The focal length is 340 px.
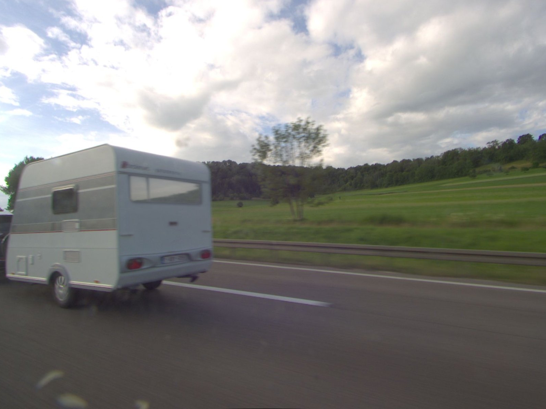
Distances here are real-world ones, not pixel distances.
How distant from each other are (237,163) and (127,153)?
175cm

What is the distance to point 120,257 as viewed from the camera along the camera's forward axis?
462 cm

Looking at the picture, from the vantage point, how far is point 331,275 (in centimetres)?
919

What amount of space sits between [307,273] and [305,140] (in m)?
21.6

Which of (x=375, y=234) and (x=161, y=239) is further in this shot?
(x=375, y=234)

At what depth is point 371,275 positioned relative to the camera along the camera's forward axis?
924 cm

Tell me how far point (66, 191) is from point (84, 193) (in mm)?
538

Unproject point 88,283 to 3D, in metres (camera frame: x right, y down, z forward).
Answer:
(-2.79, 1.15, 4.96)

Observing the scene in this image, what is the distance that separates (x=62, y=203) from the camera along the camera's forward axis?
5.44m

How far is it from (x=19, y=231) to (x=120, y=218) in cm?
408

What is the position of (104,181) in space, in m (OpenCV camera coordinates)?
(-2.47, -0.32, 4.85)

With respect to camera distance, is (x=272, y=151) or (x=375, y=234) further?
(x=272, y=151)

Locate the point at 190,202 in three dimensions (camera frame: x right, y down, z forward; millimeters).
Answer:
(-1111, -21, 4457)

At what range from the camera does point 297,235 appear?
18.8 meters

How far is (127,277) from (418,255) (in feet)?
25.9

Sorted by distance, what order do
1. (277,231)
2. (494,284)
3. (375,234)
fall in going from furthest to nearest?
1. (277,231)
2. (375,234)
3. (494,284)

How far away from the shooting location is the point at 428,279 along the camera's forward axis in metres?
8.70

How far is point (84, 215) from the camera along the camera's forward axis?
511 centimetres

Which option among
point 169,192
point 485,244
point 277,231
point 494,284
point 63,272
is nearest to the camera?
point 169,192

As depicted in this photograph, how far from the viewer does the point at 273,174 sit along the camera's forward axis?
1284 inches

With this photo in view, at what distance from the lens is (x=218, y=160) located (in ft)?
16.8

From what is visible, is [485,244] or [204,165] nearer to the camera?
[204,165]

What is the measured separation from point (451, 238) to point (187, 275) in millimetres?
14342
